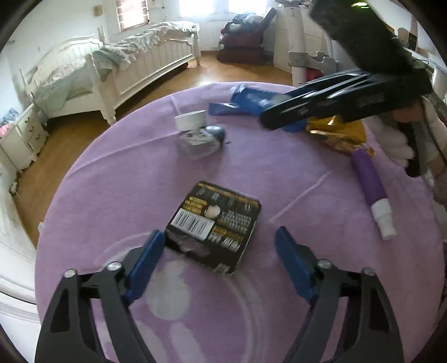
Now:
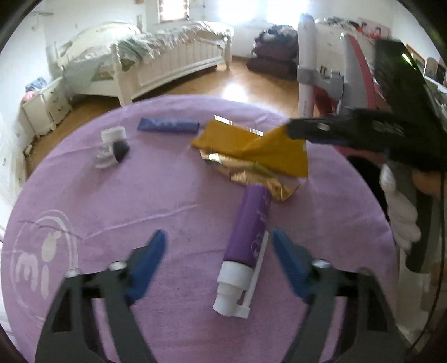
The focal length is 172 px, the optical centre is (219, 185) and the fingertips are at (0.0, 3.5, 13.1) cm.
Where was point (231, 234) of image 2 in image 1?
[361, 187]
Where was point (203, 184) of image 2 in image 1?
[321, 155]
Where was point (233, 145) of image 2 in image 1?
[321, 122]
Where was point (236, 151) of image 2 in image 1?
[326, 127]
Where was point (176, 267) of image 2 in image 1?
[349, 223]
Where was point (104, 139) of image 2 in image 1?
[181, 126]
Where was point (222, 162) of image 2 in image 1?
[328, 135]
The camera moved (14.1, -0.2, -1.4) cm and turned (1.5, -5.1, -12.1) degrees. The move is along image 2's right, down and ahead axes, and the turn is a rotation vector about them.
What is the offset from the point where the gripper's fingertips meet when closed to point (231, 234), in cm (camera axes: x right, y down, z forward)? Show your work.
Same point in image 1: (361, 187)
Lens distortion: too large to triangulate
Depth ≈ 13.4 cm
Right of the camera = (x − centre x) × depth / focal length = (231 − 219) × 13.4 / 172 = 0.9 cm
Down from the camera = (y − centre y) × depth / focal length = (234 − 185) × 13.4 / 172 = 3.8 cm
From the fingertips = (right, down, depth) − fingertips = (0.9, 3.8, 13.4) − (0.0, 3.5, 13.1) = (0.9, 0.3, 0.3) cm
Is that point where the fingertips would close? yes
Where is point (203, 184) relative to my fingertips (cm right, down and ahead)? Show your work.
Same point in image 1: (321, 155)
Lens distortion: too large to triangulate
Depth ≈ 16.3 cm
Right of the camera = (x − centre x) × depth / focal length = (203 − 219) × 16.3 / 172 = -1.5 cm
Down from the camera = (y − centre y) × depth / focal length = (184 − 185) × 16.3 / 172 = -0.1 cm
From the fingertips = (right, down, depth) − fingertips = (-1.5, -0.1, 16.3) − (0.0, 3.5, 13.1) = (-1.5, -3.6, 3.2) cm
Is that point where the fingertips would close? no
